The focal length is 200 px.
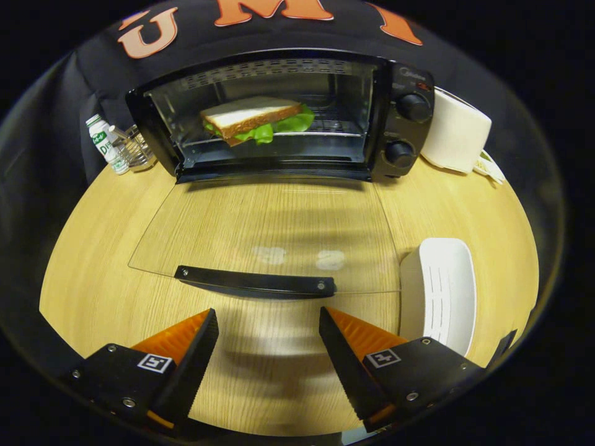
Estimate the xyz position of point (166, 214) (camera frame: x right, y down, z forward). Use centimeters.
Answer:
(-17.6, -1.6, 23.5)

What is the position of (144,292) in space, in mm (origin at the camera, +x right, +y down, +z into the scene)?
(-171, 91, 170)

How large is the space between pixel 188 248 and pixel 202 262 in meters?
0.029

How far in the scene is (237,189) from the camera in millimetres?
254

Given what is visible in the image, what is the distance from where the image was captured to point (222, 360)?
13.5cm

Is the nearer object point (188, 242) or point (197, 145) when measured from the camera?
point (188, 242)

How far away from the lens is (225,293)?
175 millimetres

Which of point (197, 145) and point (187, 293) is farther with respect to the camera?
point (197, 145)

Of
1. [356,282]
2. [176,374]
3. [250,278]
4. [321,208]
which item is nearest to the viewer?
[176,374]

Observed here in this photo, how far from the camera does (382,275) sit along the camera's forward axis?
0.601 feet

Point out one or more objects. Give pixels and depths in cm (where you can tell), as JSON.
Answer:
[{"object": "toaster oven", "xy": [332, 147], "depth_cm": 24.5}, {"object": "bench", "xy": [109, 259], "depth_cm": 19.2}, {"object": "sandwich", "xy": [255, 119], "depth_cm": 18.2}, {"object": "tray", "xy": [437, 292]}, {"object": "black handle", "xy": [255, 282], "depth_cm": 14.5}, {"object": "bottle", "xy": [105, 145], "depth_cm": 23.3}]

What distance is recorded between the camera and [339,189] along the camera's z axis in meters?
0.250

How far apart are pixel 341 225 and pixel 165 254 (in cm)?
20.6

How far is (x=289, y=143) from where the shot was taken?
0.860ft

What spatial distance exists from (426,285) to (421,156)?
29.5 centimetres

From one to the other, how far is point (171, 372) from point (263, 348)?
11.1 cm

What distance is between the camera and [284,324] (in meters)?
0.158

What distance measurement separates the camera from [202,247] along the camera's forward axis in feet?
0.672
